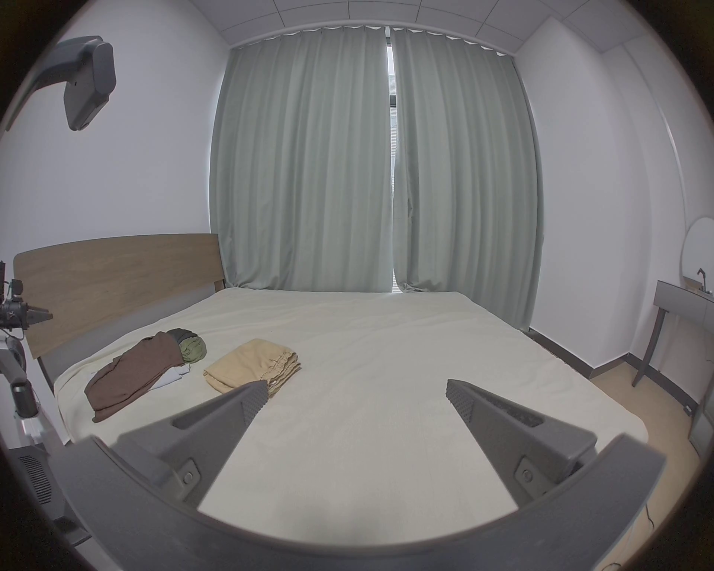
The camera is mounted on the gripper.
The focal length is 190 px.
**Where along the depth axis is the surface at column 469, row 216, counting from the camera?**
Looks like 1302 mm.

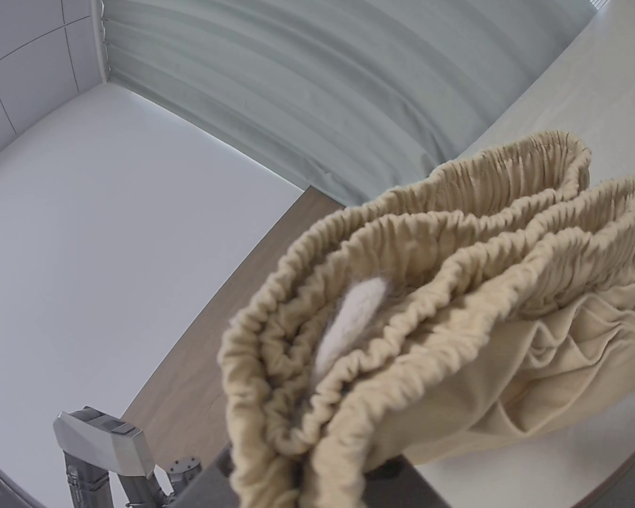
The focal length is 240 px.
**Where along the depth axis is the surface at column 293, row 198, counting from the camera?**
Looks like 1392 mm.

